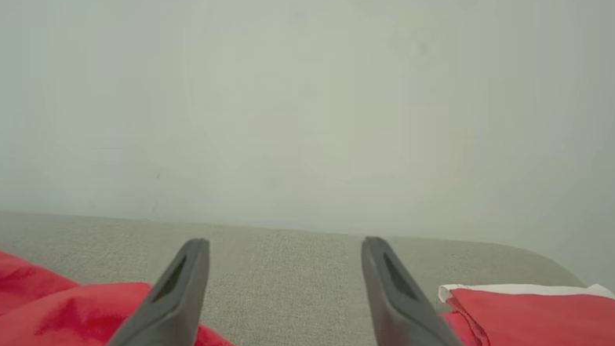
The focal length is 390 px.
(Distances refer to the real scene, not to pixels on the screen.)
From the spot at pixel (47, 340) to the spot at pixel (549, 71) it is sixty-one centimetres.
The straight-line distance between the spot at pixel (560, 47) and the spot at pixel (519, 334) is forty-three centimetres.
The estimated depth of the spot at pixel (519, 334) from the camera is twenty-four centimetres.
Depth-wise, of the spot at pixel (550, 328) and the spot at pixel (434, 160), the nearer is the spot at pixel (550, 328).
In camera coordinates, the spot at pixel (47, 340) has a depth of eighteen centimetres.
